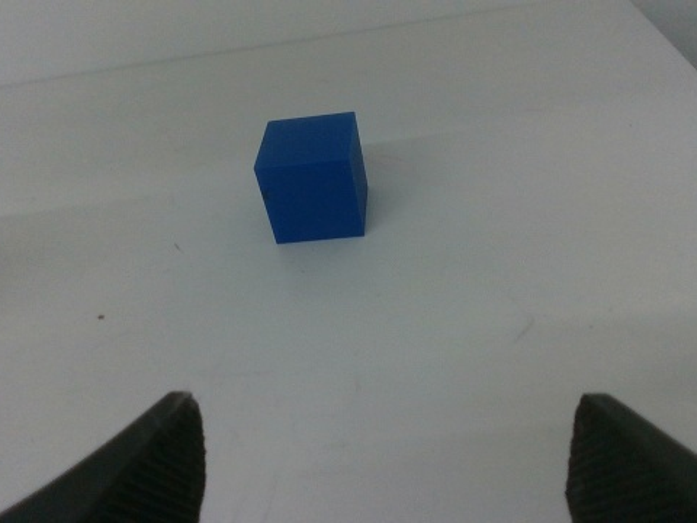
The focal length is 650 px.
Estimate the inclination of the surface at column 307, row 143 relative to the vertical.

89°

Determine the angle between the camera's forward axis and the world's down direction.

52°

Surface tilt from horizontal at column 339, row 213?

87°

